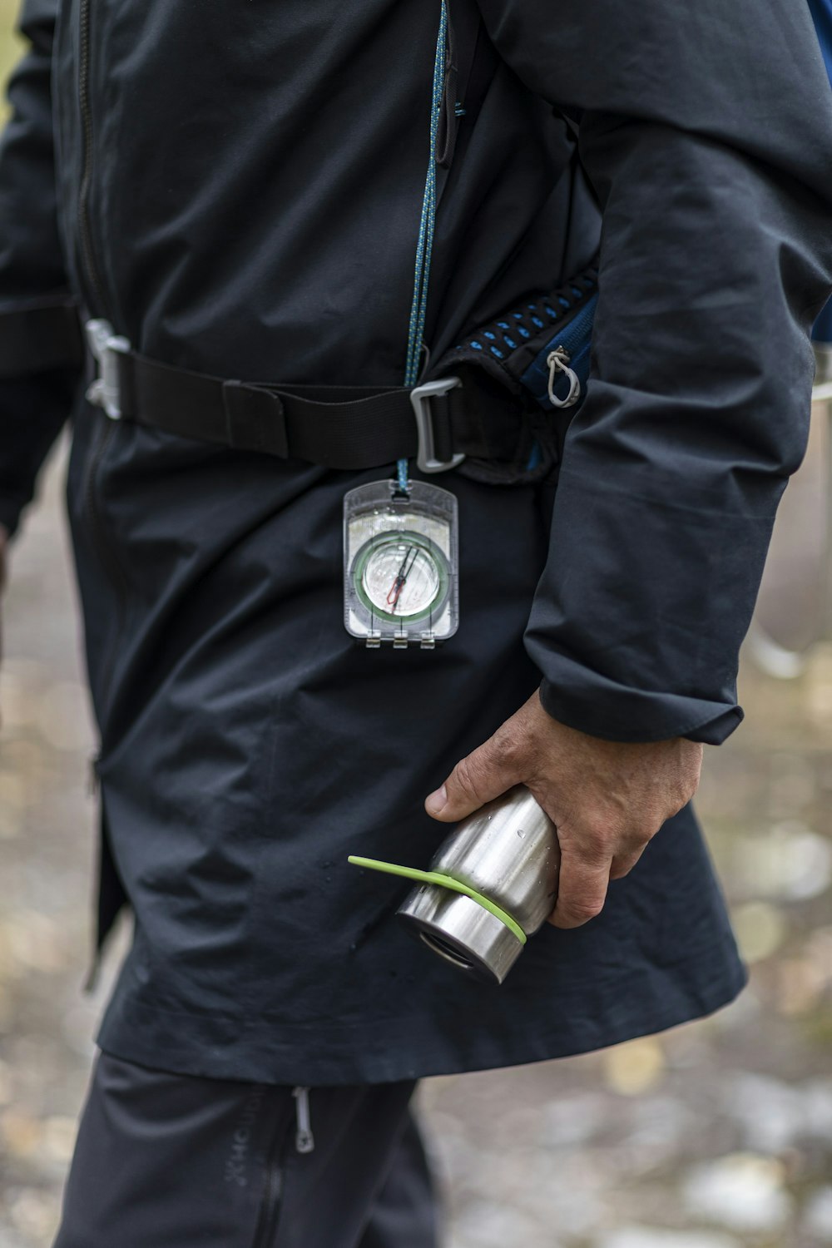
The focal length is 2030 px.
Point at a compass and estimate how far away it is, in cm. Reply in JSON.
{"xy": [401, 576], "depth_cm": 115.4}
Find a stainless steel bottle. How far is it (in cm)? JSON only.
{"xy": [492, 873], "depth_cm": 110.3}
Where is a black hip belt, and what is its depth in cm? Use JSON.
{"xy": [306, 413], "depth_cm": 115.8}
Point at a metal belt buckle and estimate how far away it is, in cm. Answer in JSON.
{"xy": [106, 366], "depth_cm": 125.5}
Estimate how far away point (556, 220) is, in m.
1.188
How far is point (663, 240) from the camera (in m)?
1.051
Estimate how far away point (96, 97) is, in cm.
119.7
